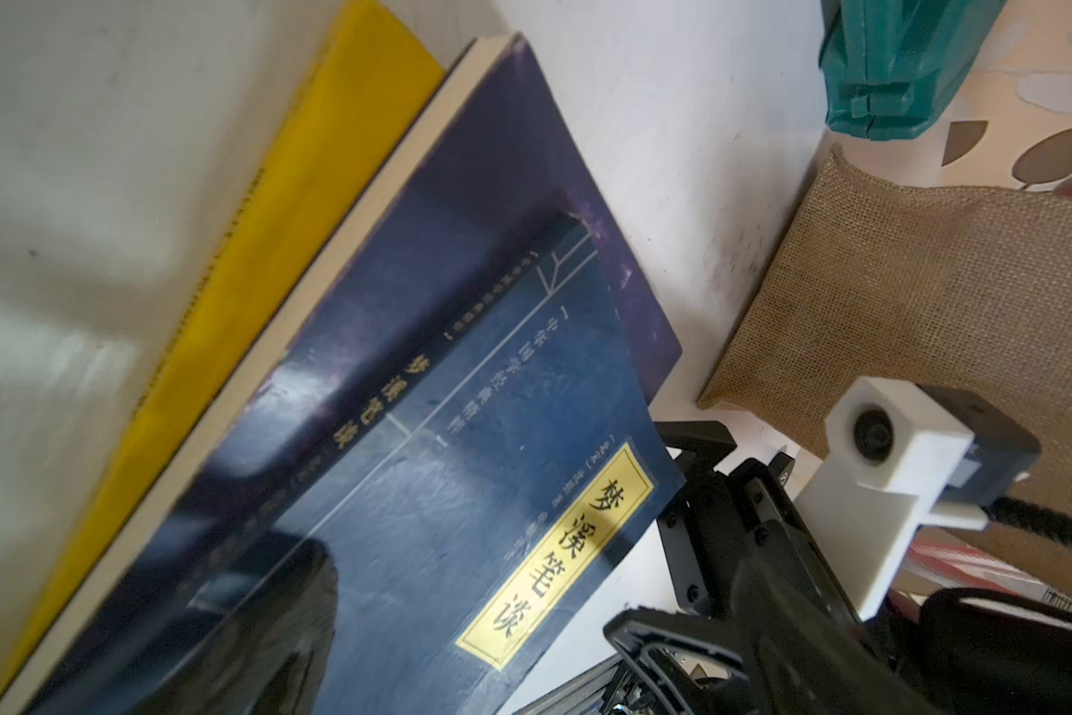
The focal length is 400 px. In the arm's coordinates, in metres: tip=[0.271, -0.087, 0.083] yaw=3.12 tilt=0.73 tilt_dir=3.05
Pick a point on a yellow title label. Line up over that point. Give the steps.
Yellow title label: at (611, 498)
Spot straight below the gripper: (462, 497)
Gap right in the image ≈ 0.061 m
Gap up in the image ≈ -0.037 m
Image right, in the arm's axes = (cos(yaw), sin(yaw)) = (cos(3.12), sin(3.12)) = (-1.000, 0.022)
Image up, in the arm's axes = (-sin(yaw), cos(yaw)) = (-0.022, -1.000)
Move = gap right * image right + gap up * image up = 0.061 * (-1.000, 0.022) + (-0.037) * (-0.022, -1.000) = (-0.060, 0.038) m
Target = tip + move = (0.271, -0.087) + (-0.060, 0.038) = (0.211, -0.049) m
Distance to move = sqrt((-0.060)^2 + 0.038^2) = 0.071 m
Lined up to begin with (within 0.02 m)? 0.071 >= 0.02, so no
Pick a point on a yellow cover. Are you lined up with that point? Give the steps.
Yellow cover: at (374, 77)
Spot straight below the gripper: (462, 497)
Gap right in the image ≈ 0.003 m
Gap up in the image ≈ 0.097 m
Image right, in the arm's axes = (cos(yaw), sin(yaw)) = (cos(3.12), sin(3.12)) = (-1.000, 0.022)
Image up, in the arm's axes = (-sin(yaw), cos(yaw)) = (-0.022, -1.000)
Move = gap right * image right + gap up * image up = 0.003 * (-1.000, 0.022) + 0.097 * (-0.022, -1.000) = (-0.005, -0.097) m
Target = tip + move = (0.271, -0.087) + (-0.005, -0.097) = (0.266, -0.184) m
Distance to move = sqrt((-0.005)^2 + (-0.097)^2) = 0.097 m
Lined up (within 0.02 m)? 0.097 >= 0.02, so no
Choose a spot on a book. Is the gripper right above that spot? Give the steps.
Book: at (483, 177)
Spot straight below the gripper: (462, 497)
Gap right in the image ≈ 0.016 m
Gap up in the image ≈ 0.078 m
Image right, in the arm's axes = (cos(yaw), sin(yaw)) = (cos(3.12), sin(3.12)) = (-1.000, 0.022)
Image up, in the arm's axes = (-sin(yaw), cos(yaw)) = (-0.022, -1.000)
Move = gap right * image right + gap up * image up = 0.016 * (-1.000, 0.022) + 0.078 * (-0.022, -1.000) = (-0.018, -0.078) m
Target = tip + move = (0.271, -0.087) + (-0.018, -0.078) = (0.253, -0.165) m
Distance to move = sqrt((-0.018)^2 + (-0.078)^2) = 0.080 m
Lined up (within 0.02 m)? 0.080 >= 0.02, so no
